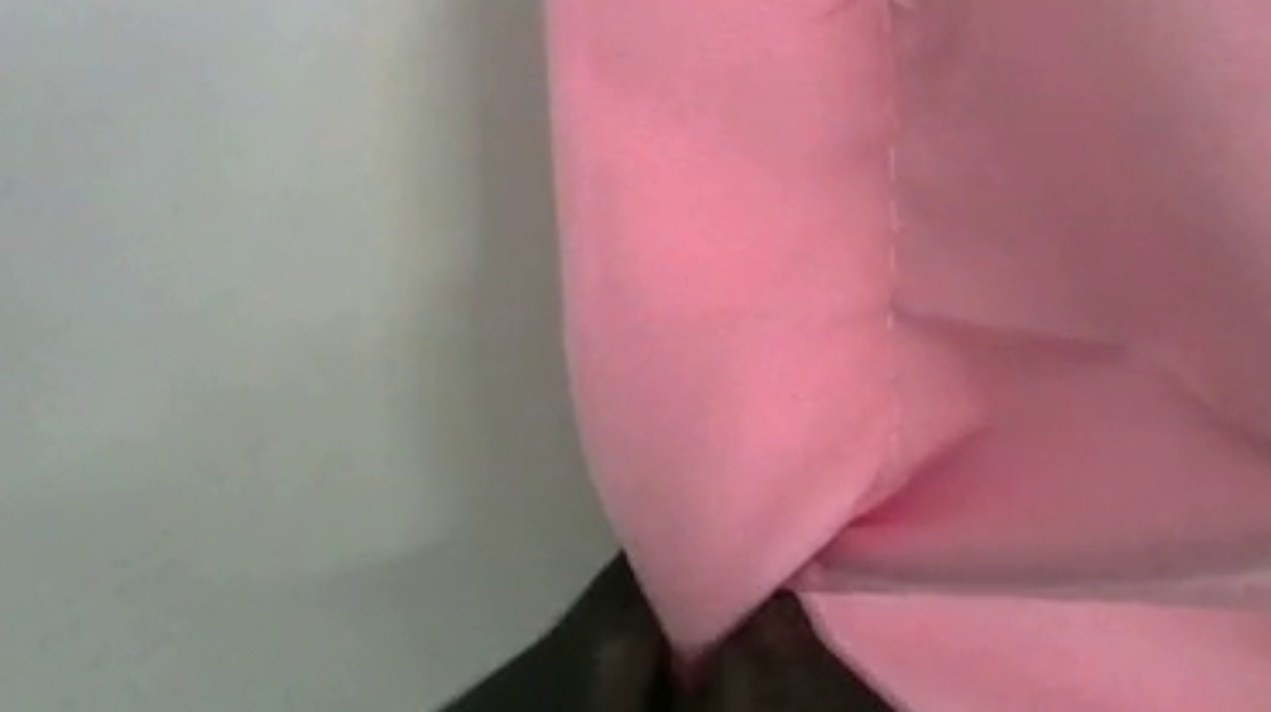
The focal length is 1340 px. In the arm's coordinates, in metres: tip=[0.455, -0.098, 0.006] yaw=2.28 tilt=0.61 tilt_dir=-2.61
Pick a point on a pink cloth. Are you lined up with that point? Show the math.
Pink cloth: pixel (1197, 53)
Going straight down, the gripper lands at: (700, 559)
Gap right in the image: about 0.050 m
Gap up in the image: about 0.054 m
Image right, in the arm's axes = (cos(yaw), sin(yaw)) = (cos(2.28), sin(2.28)) = (-0.651, 0.759)
Image up, in the arm's axes = (-sin(yaw), cos(yaw)) = (-0.759, -0.651)
Move = gap right * image right + gap up * image up = 0.050 * (-0.651, 0.759) + 0.054 * (-0.759, -0.651) = (-0.074, 0.003) m
Target = tip + move = (0.455, -0.098) + (-0.074, 0.003) = (0.381, -0.095) m
Distance to move = sqrt((-0.074)^2 + 0.003^2) = 0.074 m
Lined up (within 0.02 m)? 0.074 >= 0.02, so no
